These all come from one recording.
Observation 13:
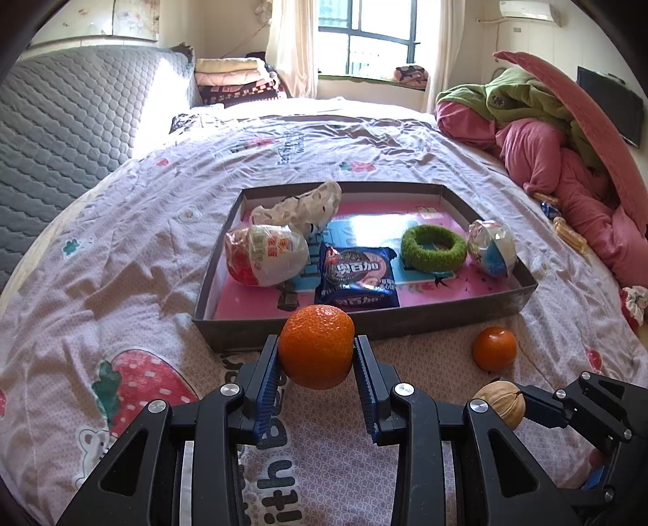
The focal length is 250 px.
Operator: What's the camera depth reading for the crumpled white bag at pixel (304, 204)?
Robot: The depth is 9.3 in.
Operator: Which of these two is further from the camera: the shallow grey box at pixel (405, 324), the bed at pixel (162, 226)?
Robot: Probably the bed.
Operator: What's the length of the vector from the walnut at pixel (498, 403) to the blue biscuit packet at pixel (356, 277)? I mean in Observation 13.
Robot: Roughly 5.4 in.
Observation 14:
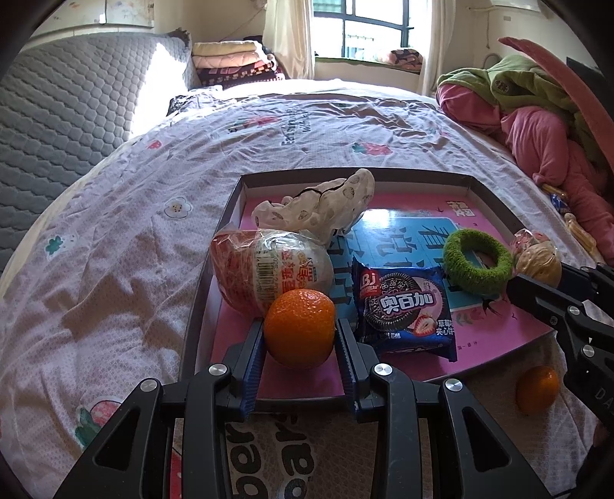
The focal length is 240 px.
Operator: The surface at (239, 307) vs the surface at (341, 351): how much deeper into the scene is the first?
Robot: 1.4 in.
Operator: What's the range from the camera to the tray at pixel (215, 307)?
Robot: Roughly 6.1 in from the viewpoint.
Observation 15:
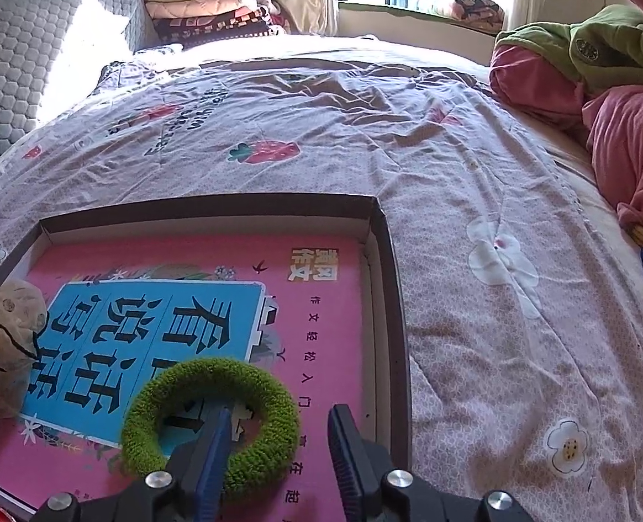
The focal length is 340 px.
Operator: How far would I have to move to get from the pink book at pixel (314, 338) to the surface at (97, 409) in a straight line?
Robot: I get 4.9 in.
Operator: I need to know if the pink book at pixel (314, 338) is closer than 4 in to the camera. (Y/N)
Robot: N.
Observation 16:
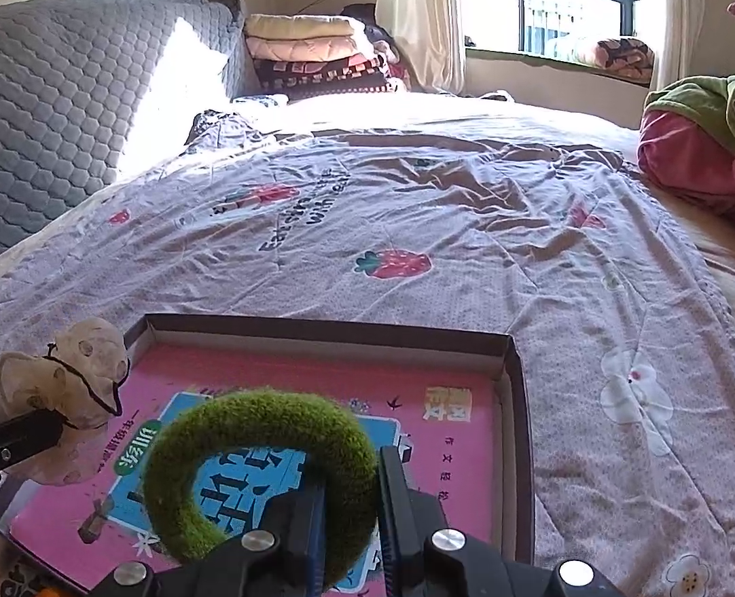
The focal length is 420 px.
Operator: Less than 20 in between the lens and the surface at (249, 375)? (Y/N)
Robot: Y.
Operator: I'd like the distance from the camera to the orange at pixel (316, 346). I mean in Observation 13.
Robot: About 4.0 in from the camera.
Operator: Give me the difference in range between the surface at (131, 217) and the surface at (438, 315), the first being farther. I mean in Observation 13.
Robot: The surface at (131, 217) sits 5.4 in further back.
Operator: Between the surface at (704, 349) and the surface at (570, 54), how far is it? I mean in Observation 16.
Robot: My estimate is 124.4 in.
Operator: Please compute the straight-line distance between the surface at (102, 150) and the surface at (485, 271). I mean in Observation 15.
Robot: Around 18.7 in, point to point.
